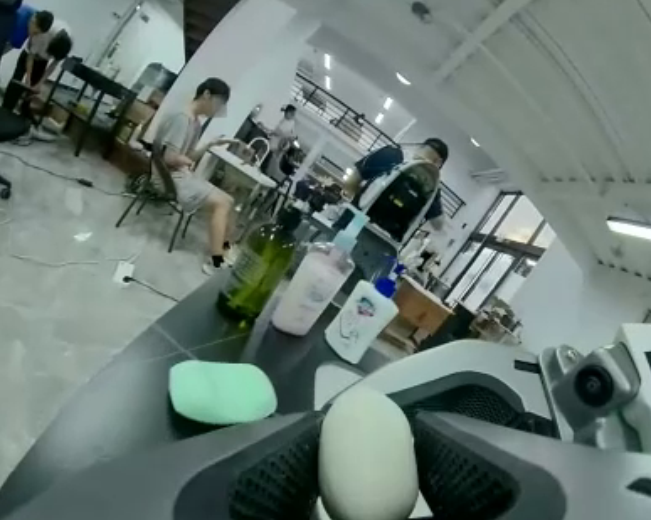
Out of the point at <512, 103> and the point at <572, 286>, which is closer in?
A: the point at <512, 103> B: the point at <572, 286>

A: the point at <512, 103>

Please tell me the depth of the point at <508, 105> as seen from the camera.
A: 1.11 m B: 2.01 m C: 3.62 m D: 0.62 m

B: 2.01 m

Say the depth of the point at <165, 133>.
A: 2.77 m B: 1.53 m

B: 1.53 m

Camera distance of the point at <473, 367>?
A: 0.11 m B: 0.06 m C: 0.03 m D: 0.02 m

A: 0.11 m

